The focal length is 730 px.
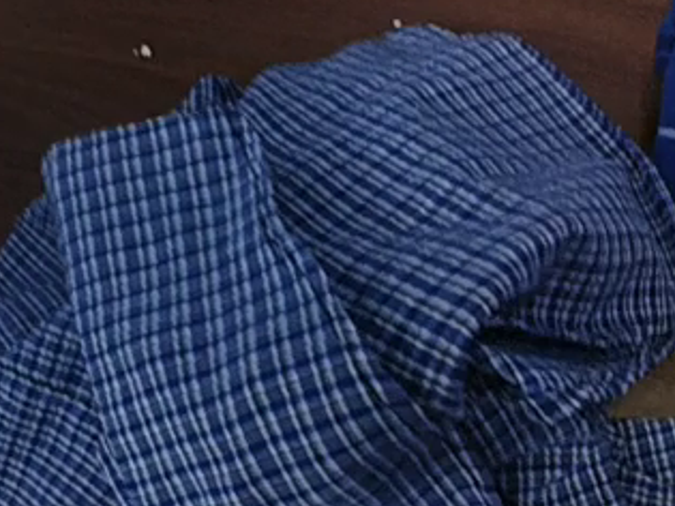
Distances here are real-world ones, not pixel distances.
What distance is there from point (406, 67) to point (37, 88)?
0.238m

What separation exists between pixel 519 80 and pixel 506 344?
0.106 metres

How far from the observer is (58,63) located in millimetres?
391

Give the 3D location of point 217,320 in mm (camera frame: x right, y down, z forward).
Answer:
(-32, 18, 192)

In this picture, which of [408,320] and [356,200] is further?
[356,200]

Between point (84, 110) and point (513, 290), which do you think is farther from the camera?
point (84, 110)

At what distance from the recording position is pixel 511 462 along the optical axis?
0.687 feet

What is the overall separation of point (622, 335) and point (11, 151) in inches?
12.82

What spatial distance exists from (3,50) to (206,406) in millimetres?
334

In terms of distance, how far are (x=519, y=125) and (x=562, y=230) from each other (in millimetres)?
66

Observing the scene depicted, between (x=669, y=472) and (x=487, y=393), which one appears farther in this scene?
(x=669, y=472)

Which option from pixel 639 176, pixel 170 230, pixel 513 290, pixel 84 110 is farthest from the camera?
pixel 84 110

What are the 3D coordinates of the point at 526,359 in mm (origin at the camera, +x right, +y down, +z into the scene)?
(52, 29, 196)

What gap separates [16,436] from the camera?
24.6 centimetres

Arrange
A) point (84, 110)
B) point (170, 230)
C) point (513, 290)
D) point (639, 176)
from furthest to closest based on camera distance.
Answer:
1. point (84, 110)
2. point (639, 176)
3. point (170, 230)
4. point (513, 290)

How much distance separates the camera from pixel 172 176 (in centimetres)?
21.4

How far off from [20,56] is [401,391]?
34.5 cm

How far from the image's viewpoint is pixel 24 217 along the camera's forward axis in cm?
32.2

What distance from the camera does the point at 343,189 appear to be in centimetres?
21.2

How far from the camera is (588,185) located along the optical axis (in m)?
0.212

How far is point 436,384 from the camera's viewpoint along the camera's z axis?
0.583 ft

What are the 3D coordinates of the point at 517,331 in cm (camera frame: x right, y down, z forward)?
(5.0, 2.2, 19.8)

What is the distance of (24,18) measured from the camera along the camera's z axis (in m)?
0.419
